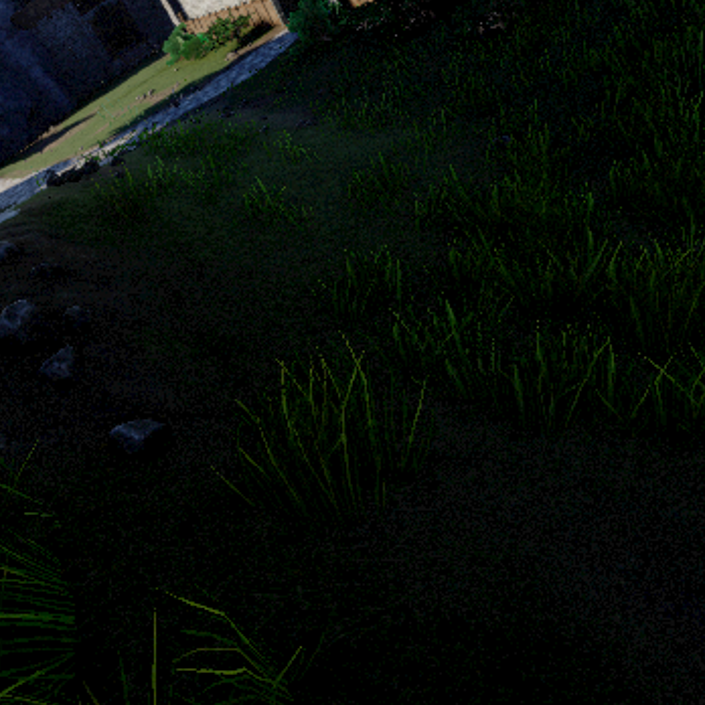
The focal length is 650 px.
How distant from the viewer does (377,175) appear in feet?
27.3

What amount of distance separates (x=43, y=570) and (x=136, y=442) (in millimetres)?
783

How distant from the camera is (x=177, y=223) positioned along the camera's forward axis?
6.17 metres

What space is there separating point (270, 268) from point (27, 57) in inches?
1578

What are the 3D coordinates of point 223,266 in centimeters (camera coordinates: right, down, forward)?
(-110, -72, 532)

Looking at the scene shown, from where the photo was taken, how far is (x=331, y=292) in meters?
4.72

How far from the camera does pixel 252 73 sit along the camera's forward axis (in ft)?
66.4

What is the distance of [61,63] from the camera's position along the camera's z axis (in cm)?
3825

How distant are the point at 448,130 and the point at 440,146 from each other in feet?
2.30

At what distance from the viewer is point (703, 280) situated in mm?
4384

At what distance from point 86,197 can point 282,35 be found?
18.7m

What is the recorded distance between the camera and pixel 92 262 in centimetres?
480

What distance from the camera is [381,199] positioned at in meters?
6.57

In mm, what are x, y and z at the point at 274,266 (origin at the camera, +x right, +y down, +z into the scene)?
(-686, -731, 5430)

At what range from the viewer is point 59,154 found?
27290 mm

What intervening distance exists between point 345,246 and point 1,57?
39.8 metres

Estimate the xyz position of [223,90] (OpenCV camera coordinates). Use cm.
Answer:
(-423, -847, 2043)
